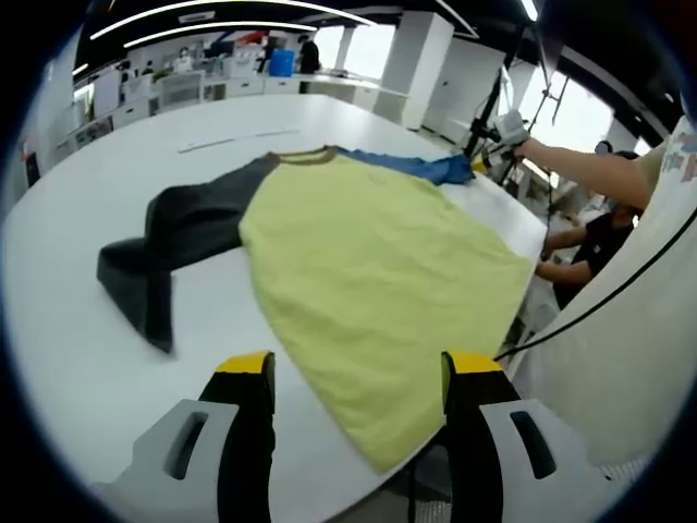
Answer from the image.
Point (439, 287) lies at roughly 23.8cm from the camera.
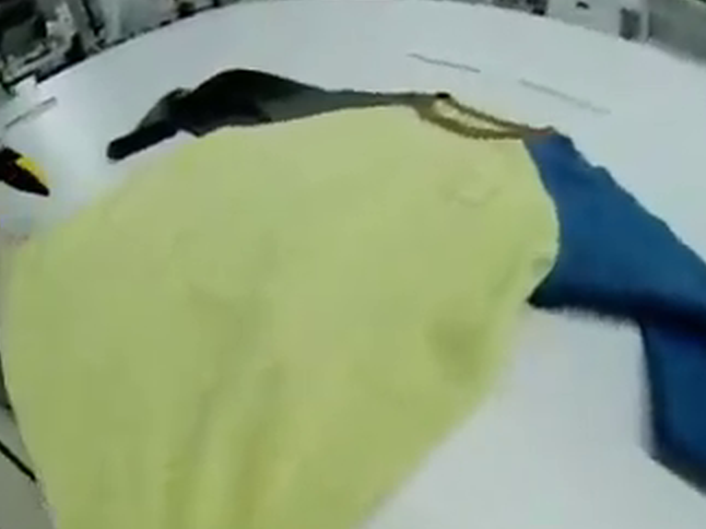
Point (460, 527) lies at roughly 13.6cm from the camera.
